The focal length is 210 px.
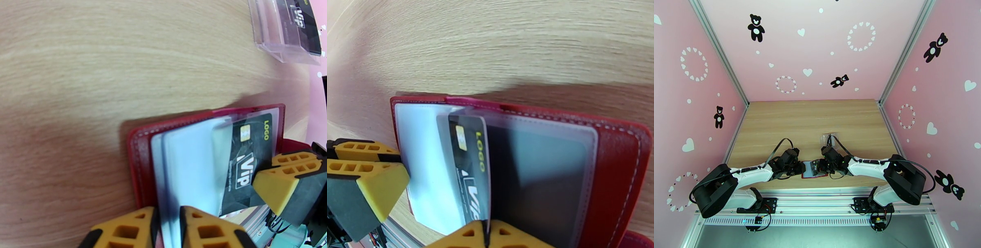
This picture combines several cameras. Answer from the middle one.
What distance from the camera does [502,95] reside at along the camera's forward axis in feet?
0.309

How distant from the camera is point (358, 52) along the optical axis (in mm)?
181

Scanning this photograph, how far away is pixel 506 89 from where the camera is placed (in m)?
0.092

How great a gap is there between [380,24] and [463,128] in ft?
0.428

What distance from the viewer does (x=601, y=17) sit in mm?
61

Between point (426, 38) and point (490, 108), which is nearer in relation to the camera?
point (490, 108)

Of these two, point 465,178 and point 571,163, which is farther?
point 465,178

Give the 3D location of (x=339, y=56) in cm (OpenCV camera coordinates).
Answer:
(-22.0, -10.0, 23.0)

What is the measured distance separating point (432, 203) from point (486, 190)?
0.064 metres

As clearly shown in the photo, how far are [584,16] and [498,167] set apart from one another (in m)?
0.070

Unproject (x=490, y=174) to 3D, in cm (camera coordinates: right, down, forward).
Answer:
(0.0, 2.2, 8.8)

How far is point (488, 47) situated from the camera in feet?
0.304

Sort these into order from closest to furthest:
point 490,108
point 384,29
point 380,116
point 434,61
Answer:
1. point 490,108
2. point 434,61
3. point 384,29
4. point 380,116

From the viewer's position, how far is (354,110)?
0.700 feet

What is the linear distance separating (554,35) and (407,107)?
97 mm

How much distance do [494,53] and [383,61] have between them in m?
0.109

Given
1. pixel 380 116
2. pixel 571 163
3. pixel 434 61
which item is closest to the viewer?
pixel 571 163

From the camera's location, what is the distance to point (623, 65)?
62 mm

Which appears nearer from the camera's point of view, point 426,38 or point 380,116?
point 426,38

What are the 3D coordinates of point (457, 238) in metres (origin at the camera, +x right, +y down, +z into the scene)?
(-0.013, 0.044, 0.071)

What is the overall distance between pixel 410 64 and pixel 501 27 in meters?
0.071

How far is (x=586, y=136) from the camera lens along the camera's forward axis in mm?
63

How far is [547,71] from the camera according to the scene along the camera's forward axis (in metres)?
0.080
